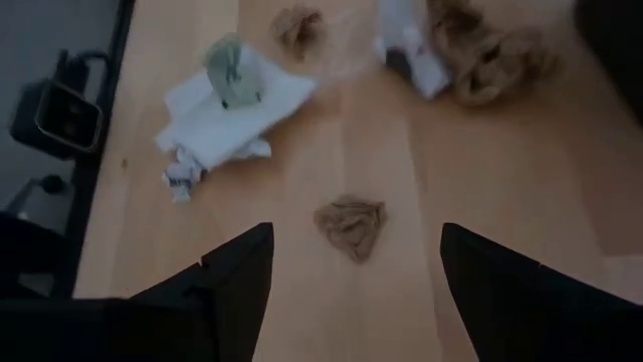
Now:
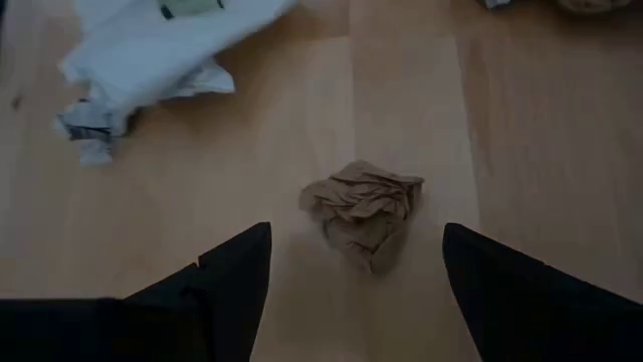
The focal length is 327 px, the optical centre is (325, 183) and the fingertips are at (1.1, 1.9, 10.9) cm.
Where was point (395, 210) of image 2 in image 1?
[368, 221]
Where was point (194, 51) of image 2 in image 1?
[248, 131]
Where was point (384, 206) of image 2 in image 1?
[361, 218]
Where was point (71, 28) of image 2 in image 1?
[161, 113]
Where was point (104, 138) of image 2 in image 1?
[187, 185]
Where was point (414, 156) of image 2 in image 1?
[380, 189]
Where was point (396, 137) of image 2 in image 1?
[369, 178]
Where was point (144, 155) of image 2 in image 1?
[212, 197]
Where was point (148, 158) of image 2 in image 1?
[214, 198]
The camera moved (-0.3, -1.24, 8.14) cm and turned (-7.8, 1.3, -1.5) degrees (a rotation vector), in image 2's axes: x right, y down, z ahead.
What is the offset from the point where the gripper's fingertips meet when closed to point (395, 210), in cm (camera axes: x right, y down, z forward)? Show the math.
Same point in image 1: (368, 221)
Lens distortion: small
With the camera's turn undone = (368, 221) rotated by (7.8, -1.3, 1.5) degrees = (360, 177)
Shift in x = 360 - 395 = -35 px
Pixels from centre = 360 - 325 = 35 px
Depth = (focal length * move right - pixels from centre * move ahead) / shift = (327 * (-0.3) - 35 * 8.14) / (-35) = (-98.1 - 284.9) / (-35) = -383 / (-35) = 10.9 cm
Right of the camera = (x - centre x) * depth / focal length = (395 - 325) * 10.9 / 327 = 2.3 cm
Down from the camera = (y - centre y) * depth / focal length = (210 - 183) * 10.9 / 327 = 0.9 cm
From the fingertips = (right, down, depth) - fingertips = (2.3, 0.9, 10.9) - (1.1, 1.9, 10.9) = (1.2, -1.0, 0.0) cm
Would the fingertips close on that exact spot? yes
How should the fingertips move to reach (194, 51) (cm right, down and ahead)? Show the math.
Same point in image 1: (248, 131)
Lens distortion: small
With the camera's turn undone = (248, 131) rotated by (7.8, -1.3, 1.5) degrees = (240, 81)
Shift in x = 240 - 194 = 46 px
Pixels from centre = 240 - 325 = -85 px
Depth = (focal length * move right - pixels from centre * move ahead) / shift = (327 * (-0.3) - (-85) * 8.14) / 46 = (-98.1 - (-691.9)) / 46 = 593.8 / 46 = 12.9 cm
Right of the camera = (x - centre x) * depth / focal length = (194 - 325) * 12.9 / 327 = -5.2 cm
Down from the camera = (y - centre y) * depth / focal length = (51 - 183) * 12.9 / 327 = -5.2 cm
From the fingertips = (right, down, depth) - fingertips = (-5.2, -5.2, 12.9) - (1.1, 1.9, 10.9) = (-6.3, -7.1, 2.0) cm
Would the fingertips close on that exact spot? no
